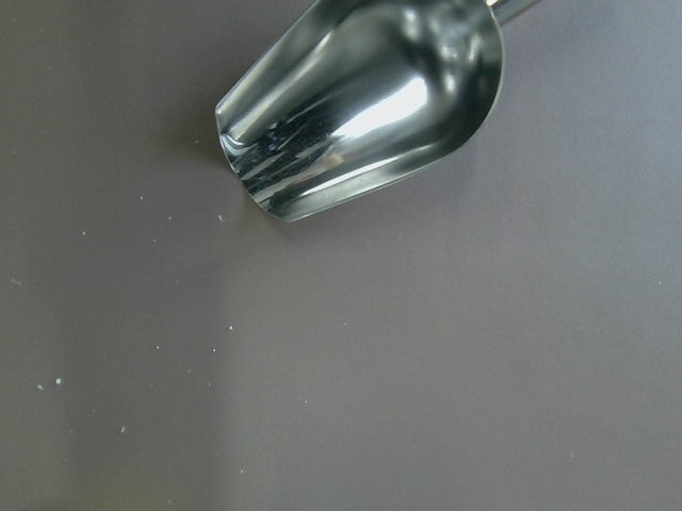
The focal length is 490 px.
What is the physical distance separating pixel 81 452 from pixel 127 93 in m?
0.21

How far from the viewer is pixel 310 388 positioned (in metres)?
0.29

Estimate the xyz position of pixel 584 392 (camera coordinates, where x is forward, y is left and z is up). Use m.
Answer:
(0.292, -0.144, -0.082)

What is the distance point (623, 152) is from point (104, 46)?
0.958 feet

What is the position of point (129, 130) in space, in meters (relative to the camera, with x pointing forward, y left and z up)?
(0.267, 0.116, 0.067)

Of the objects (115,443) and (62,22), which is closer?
(62,22)

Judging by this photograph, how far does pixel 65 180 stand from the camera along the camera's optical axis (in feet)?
0.88

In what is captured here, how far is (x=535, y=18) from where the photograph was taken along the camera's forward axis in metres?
0.27

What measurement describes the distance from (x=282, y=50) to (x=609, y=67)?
18.1cm

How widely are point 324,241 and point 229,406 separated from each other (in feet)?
0.36

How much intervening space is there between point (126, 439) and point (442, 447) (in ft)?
0.61

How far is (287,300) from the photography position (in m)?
0.28

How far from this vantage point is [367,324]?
0.28m

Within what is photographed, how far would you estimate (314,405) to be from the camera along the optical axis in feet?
0.94

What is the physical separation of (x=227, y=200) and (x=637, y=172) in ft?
0.76

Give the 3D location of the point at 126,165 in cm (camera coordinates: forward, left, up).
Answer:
(26.9, 11.8, 4.8)

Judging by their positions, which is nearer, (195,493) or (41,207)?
(41,207)

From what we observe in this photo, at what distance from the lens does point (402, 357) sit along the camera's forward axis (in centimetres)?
28.6

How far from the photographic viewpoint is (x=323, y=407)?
287mm

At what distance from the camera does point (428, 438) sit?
292 millimetres

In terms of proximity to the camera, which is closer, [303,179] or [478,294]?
[303,179]
